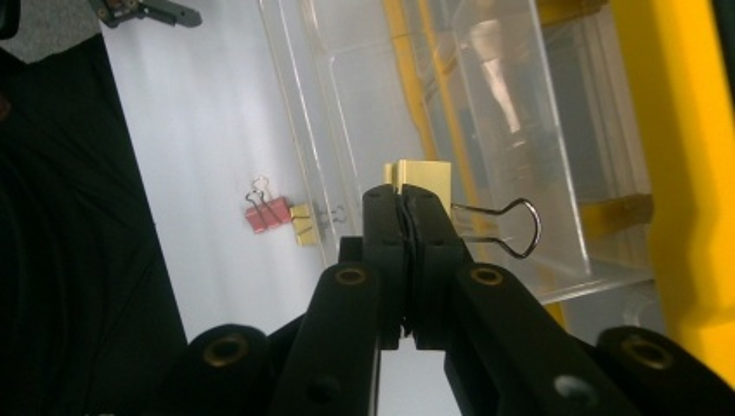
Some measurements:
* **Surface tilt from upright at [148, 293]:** 77 deg
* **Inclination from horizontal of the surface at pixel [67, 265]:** 63 deg
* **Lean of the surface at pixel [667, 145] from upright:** 6 deg
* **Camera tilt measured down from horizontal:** 87 deg
